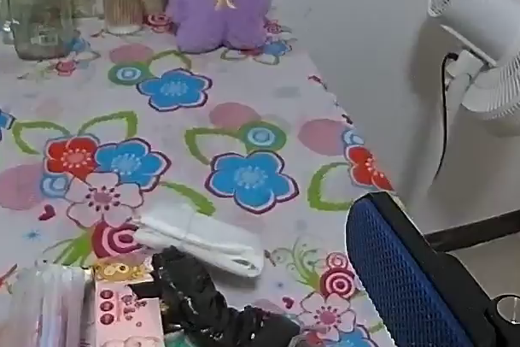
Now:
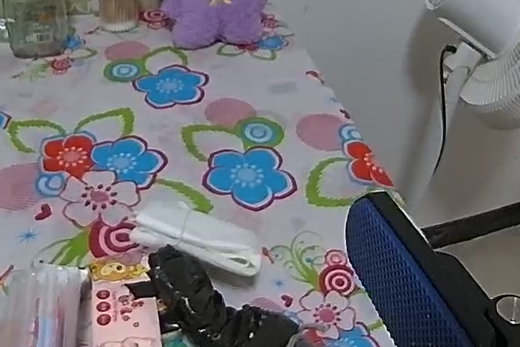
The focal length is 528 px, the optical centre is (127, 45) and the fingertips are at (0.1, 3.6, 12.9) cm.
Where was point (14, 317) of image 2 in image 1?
[18, 316]
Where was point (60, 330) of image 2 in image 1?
[63, 329]
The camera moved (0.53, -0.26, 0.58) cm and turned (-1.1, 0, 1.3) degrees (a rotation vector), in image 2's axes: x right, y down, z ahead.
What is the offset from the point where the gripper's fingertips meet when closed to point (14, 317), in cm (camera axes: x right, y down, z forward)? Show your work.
Match in image 1: (18, 316)
Lens distortion: too large to triangulate
Estimated depth: about 29.2 cm
Right of the camera: about -7.1 cm
Down from the camera: about 16.9 cm
Offset = (right, down, depth) - fingertips = (-7.1, 16.9, 29.2) - (0.1, 3.6, 12.9) = (-7.2, 13.3, 16.3) cm
Is that point where the fingertips would close? no
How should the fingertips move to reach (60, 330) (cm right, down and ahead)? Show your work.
Match in image 1: (63, 329)
Lens distortion: too large to triangulate
Estimated depth: about 27.4 cm
Right of the camera: about -3.9 cm
Down from the camera: about 16.6 cm
Offset = (right, down, depth) - fingertips = (-3.9, 16.6, 27.4) - (0.1, 3.6, 12.9) = (-4.0, 13.0, 14.5) cm
Is that point where the fingertips would close? no
